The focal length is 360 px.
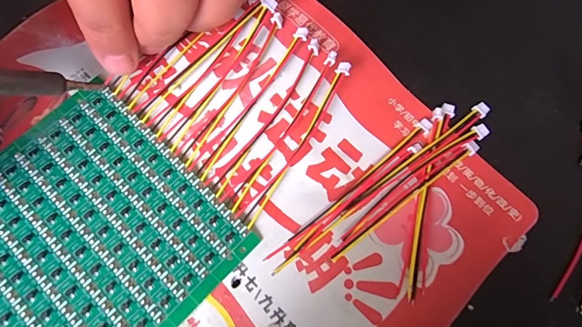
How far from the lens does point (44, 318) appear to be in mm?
122

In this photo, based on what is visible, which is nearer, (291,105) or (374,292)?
(374,292)

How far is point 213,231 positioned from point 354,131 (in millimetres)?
67

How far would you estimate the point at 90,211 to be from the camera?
5.23 inches

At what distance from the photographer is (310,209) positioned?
13.4 cm

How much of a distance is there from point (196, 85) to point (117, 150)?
0.131ft

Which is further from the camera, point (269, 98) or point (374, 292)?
point (269, 98)

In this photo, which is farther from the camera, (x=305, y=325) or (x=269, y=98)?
(x=269, y=98)

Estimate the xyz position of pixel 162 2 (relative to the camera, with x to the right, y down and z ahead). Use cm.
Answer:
(-4.0, -5.0, 11.2)

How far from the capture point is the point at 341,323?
0.12 metres

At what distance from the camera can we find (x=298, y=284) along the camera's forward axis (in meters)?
0.12

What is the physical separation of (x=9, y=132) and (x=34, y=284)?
0.06 meters

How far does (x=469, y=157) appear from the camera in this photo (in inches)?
5.54

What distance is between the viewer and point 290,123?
14.3cm

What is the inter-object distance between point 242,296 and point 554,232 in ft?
0.42

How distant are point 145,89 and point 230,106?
0.04 meters

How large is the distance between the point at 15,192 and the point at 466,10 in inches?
9.75

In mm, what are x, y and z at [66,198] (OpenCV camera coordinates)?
(-83, 13, 134)

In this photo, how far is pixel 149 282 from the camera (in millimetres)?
126

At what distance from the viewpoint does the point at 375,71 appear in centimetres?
15.0

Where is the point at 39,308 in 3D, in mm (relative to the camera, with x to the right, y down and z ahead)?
(-85, 49, 123)
